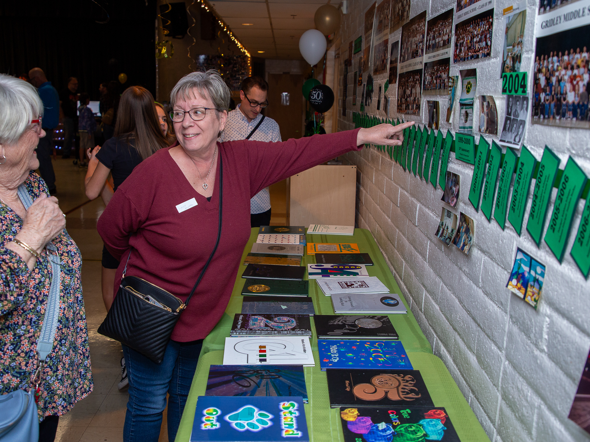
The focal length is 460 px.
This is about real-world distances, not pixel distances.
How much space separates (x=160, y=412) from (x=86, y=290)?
8.34ft

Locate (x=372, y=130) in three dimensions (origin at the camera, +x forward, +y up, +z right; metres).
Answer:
(1.66, 0.32, 0.28)

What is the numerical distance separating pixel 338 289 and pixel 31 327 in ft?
3.62

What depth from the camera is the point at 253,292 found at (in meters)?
1.85

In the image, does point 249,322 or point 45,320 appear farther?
point 249,322

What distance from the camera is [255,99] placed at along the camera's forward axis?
311 cm

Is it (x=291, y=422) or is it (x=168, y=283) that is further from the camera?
(x=168, y=283)

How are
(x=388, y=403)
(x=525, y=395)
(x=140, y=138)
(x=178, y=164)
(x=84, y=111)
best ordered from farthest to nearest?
(x=84, y=111), (x=140, y=138), (x=178, y=164), (x=388, y=403), (x=525, y=395)

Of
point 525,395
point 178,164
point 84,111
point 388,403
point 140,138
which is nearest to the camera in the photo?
point 525,395

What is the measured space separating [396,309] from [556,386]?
87 cm

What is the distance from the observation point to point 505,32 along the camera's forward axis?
103 centimetres

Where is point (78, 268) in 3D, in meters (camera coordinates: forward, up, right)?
(1.40, -0.14, -0.66)

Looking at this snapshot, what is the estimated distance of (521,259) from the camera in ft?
3.15

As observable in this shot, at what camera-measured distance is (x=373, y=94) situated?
2.76 meters

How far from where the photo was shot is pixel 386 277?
2.06 meters

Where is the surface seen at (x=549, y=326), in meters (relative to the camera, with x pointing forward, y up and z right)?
(0.87, -0.19, 0.47)

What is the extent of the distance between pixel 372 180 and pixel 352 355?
5.29 feet

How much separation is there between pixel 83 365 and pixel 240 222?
670 millimetres

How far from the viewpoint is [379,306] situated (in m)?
1.73

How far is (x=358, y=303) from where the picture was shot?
5.72 feet

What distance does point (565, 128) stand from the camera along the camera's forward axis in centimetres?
81

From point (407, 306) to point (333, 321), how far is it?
33cm

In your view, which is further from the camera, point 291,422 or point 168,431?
point 168,431
